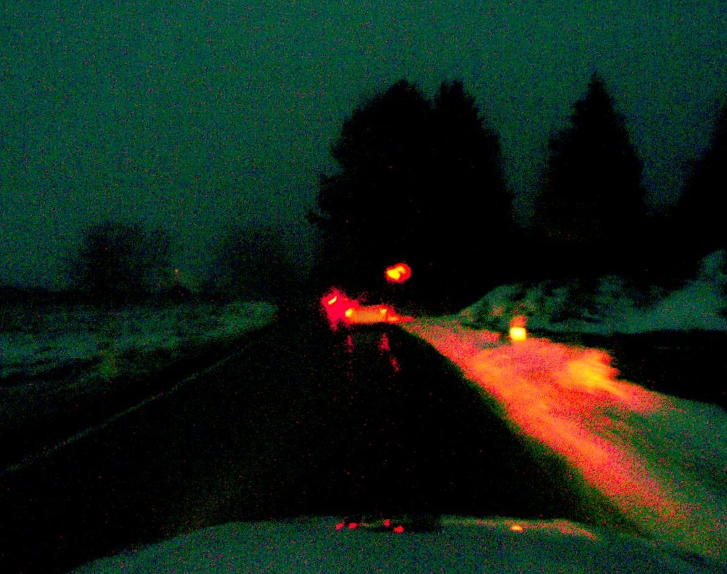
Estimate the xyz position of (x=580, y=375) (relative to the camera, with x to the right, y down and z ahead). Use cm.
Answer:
(279, 111, 751)

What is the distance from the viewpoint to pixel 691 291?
12640 mm

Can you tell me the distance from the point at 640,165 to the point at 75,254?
2467 centimetres

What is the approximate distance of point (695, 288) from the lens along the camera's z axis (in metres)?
12.7

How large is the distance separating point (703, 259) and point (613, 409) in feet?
27.4

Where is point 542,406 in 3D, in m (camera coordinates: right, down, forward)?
(2.02, 1.31, 6.60)

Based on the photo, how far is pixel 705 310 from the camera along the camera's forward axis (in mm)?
11732

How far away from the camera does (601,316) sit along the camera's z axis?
66.6 feet

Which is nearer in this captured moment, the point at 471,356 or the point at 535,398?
the point at 535,398

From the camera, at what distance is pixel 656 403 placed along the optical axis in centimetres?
696

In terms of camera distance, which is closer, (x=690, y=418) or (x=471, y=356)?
(x=690, y=418)

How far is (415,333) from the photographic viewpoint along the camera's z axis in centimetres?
1954

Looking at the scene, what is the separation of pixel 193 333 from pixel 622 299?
15297 mm

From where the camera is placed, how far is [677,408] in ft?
22.5

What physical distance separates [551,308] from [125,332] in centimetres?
1447

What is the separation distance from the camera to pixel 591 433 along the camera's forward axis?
5295 mm

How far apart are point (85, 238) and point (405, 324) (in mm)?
14646

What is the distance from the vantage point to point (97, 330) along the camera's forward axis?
9.82m

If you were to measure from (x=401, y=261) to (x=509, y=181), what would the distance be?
23611mm

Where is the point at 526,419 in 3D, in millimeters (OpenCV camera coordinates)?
(1818, 1435, 6510)
